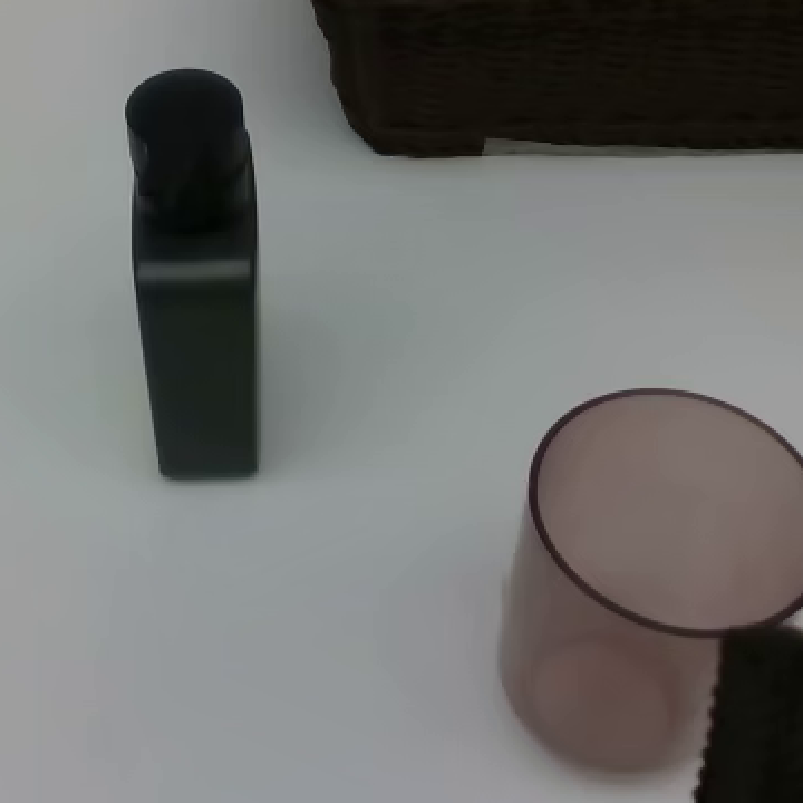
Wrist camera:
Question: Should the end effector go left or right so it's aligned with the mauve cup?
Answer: It's right for the mauve cup.

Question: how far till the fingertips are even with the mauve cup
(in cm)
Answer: Close to 20.2cm.

